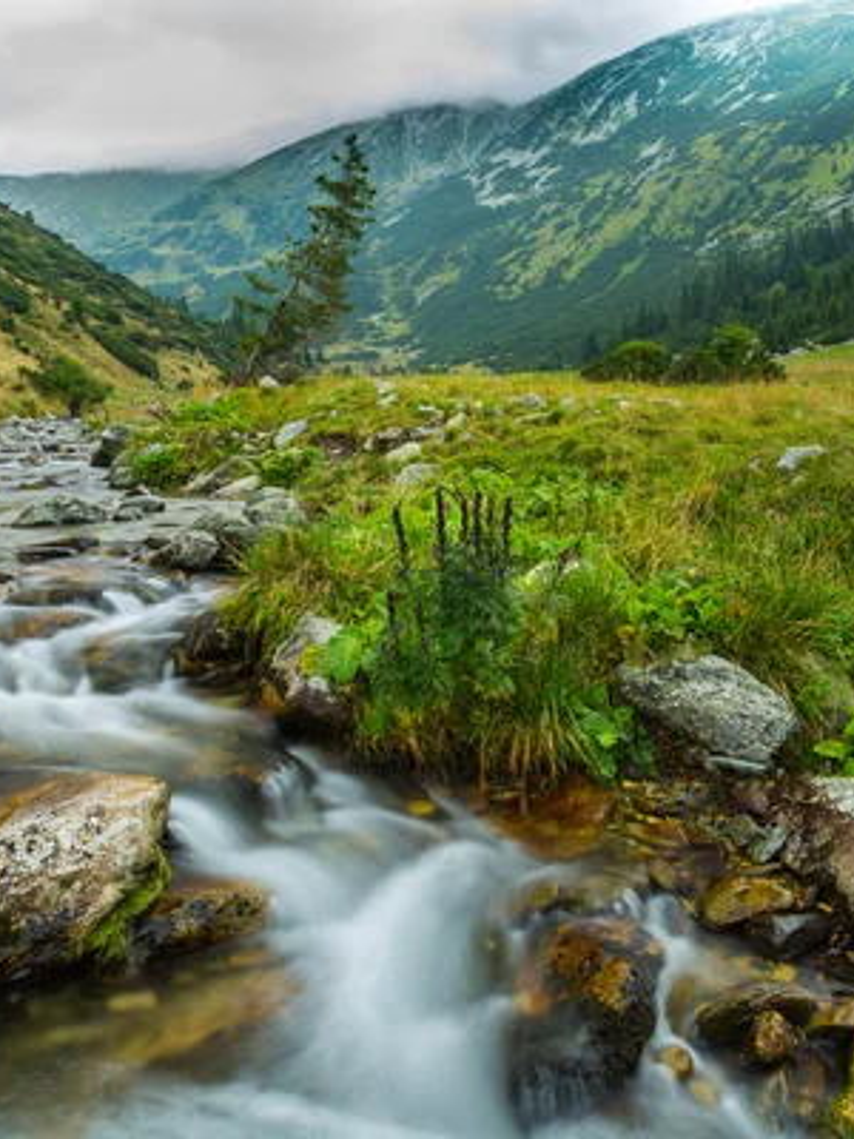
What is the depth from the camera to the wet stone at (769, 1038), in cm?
327.0
